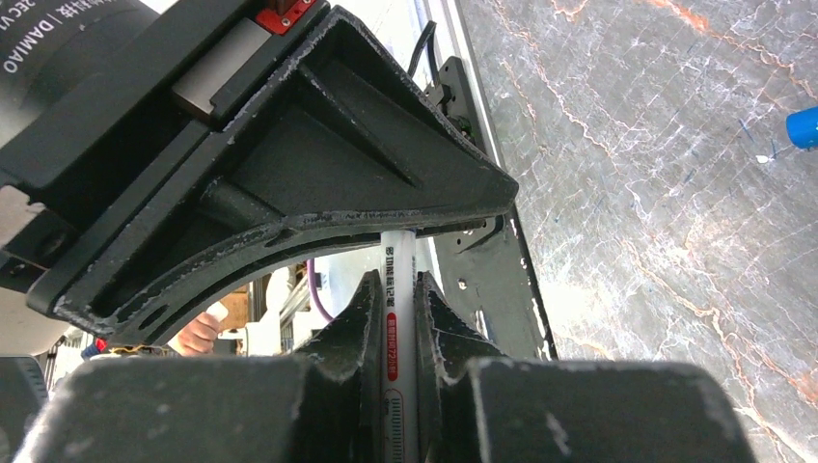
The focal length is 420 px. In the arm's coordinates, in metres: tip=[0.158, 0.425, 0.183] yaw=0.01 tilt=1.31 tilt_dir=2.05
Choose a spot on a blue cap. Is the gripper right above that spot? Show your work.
Blue cap: at (802, 121)
Going straight down, the gripper lands at: (402, 279)
Offset right in the image ≈ 0.071 m
Offset up in the image ≈ 0.069 m
Image right, in the arm's axes = (cos(yaw), sin(yaw)) = (cos(0.01), sin(0.01)) = (1.000, 0.010)
Image up, in the arm's axes = (-sin(yaw), cos(yaw)) = (-0.010, 1.000)
Move = offset right · image right + offset up · image up = 0.071 · (1.000, 0.010) + 0.069 · (-0.010, 1.000) = (0.070, 0.070) m
New position = tip + move = (0.158, 0.425) + (0.070, 0.070) = (0.228, 0.495) m
Length of the move = √(0.070² + 0.070²) = 0.099 m
Lined up (within 0.02 m)? 0.099 ≥ 0.02, so no
